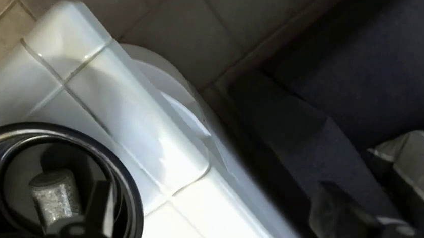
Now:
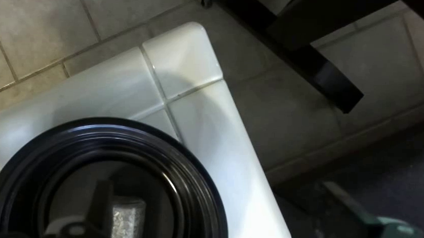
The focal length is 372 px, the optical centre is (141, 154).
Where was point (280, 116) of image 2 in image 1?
out of view
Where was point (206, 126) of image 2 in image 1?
[105, 93]
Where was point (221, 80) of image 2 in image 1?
[104, 48]
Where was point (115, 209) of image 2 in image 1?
[46, 190]
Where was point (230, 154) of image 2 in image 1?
[134, 111]
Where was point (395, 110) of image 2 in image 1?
out of view
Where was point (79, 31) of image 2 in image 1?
out of view
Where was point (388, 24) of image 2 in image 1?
out of view
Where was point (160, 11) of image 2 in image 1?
out of view
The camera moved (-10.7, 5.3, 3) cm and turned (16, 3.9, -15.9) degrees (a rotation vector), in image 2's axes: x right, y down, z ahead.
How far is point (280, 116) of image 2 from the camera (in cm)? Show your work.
Match in image 1: out of view, so can't triangulate
Estimated depth ~ 120.5 cm
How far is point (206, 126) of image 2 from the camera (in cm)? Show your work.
Match in image 1: (105, 93)
Lens distortion: small
Corrected for the turn = (105, 93) rotated by (-16, -3.9, 15.9) degrees = (84, 185)
Disparity in x = 84 - 206 = -122 px
Pixels from centre = 84 - 141 = -57 px
Depth = (focal length * move right - pixels from centre * move ahead) / disparity = (372 * (-10.7) - (-57) * 3) / (-122) = (-3980.4 - (-171)) / (-122) = -3809.4 / (-122) = 31.2 cm
